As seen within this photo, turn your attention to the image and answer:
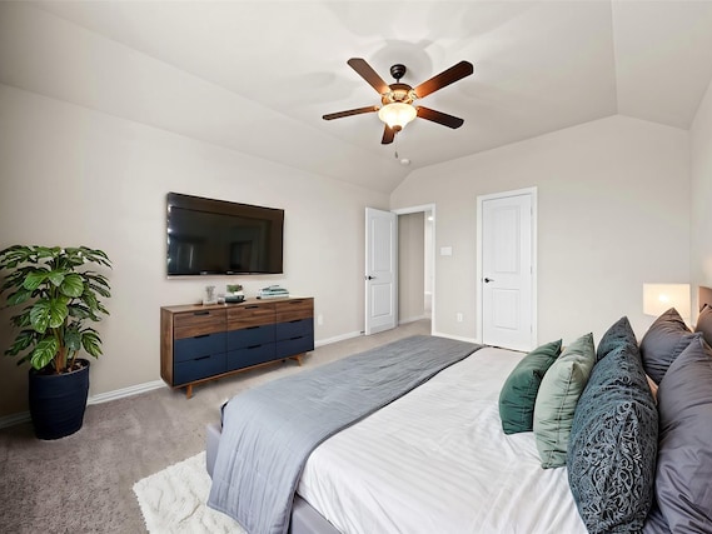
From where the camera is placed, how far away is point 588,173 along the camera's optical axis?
3.66 m

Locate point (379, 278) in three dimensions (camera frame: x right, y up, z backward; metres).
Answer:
(0.41, -0.20, -5.50)

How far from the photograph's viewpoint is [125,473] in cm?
187

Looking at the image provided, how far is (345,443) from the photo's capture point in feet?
3.94

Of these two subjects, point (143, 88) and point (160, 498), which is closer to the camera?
point (160, 498)

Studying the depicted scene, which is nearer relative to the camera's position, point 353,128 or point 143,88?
point 143,88

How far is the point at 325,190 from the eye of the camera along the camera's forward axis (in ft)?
15.5

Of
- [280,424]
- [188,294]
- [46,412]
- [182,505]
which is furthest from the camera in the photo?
[188,294]

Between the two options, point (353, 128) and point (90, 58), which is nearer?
point (90, 58)

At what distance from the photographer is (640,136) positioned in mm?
3328

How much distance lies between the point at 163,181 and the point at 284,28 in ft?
6.27

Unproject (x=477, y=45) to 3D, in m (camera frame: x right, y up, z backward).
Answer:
(0.88, 1.59, -2.30)

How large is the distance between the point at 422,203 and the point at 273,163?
2.45 metres

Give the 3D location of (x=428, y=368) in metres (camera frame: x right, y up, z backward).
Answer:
(0.45, -0.63, -1.98)

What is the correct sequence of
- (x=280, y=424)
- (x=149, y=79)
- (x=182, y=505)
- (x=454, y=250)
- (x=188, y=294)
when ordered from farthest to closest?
(x=454, y=250) → (x=188, y=294) → (x=149, y=79) → (x=182, y=505) → (x=280, y=424)

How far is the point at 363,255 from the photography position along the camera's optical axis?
5.30 meters

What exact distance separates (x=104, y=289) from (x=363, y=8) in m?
2.95

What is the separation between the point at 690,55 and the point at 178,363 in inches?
173

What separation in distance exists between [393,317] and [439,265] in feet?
4.51

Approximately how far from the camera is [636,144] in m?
3.35

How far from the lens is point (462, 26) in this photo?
213cm

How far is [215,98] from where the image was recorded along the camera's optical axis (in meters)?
3.00

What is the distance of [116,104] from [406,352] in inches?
126
